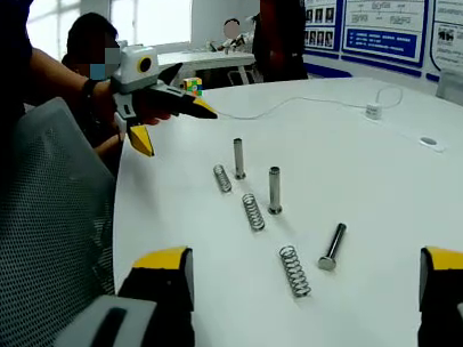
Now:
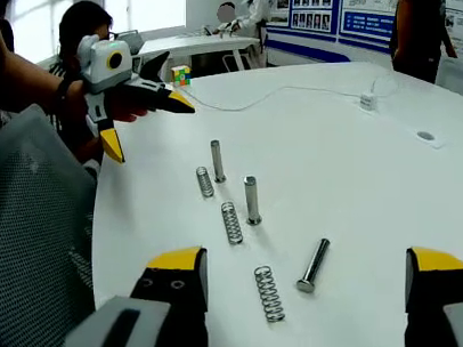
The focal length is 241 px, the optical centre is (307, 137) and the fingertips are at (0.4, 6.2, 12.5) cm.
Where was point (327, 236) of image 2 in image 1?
[343, 222]
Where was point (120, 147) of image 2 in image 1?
[150, 142]
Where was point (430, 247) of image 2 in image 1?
[444, 246]
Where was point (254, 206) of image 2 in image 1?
[276, 196]
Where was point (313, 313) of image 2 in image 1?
[334, 287]
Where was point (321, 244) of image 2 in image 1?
[338, 228]
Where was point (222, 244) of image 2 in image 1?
[244, 231]
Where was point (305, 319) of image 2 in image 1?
[326, 295]
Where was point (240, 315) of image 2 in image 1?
[264, 293]
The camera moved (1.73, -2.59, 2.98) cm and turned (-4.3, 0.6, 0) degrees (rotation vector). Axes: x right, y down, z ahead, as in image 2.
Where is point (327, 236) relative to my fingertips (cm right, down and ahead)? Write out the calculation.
In image 1: (343, 222)
Lens distortion: small
Without the rotation = (343, 222) rotated by (4.3, -0.6, 0) degrees = (340, 202)
Shift in y = 202 - 236 = -34 px
Pixels from centre = 202 - 137 = 65 px
Depth = (focal length · move down - pixels from centre · move ahead) / shift = (241 · (-2.59) - 65 · 2.98) / (-34) = (-624.19 - 193.7) / (-34) = -817.89 / (-34) = 24.1 cm
Right of the camera ≈ 2.1 cm
Down from the camera ≈ 10.5 cm
From the fingertips = (right, down, depth) - fingertips = (2.1, 10.5, 24.1) - (0.4, 6.2, 12.5) = (1.7, 4.3, 11.6) cm
Between the fingers? no
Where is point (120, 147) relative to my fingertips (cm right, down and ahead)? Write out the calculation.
In image 1: (150, 142)
Lens distortion: too large to triangulate
Depth by eye ≈ 21.1 cm
Right of the camera ≈ -21.0 cm
Down from the camera ≈ 1.1 cm
From the fingertips = (right, down, depth) - fingertips = (-21.0, 1.1, 21.1) - (0.4, 6.2, 12.5) = (-21.4, -5.1, 8.6) cm
Between the fingers? no
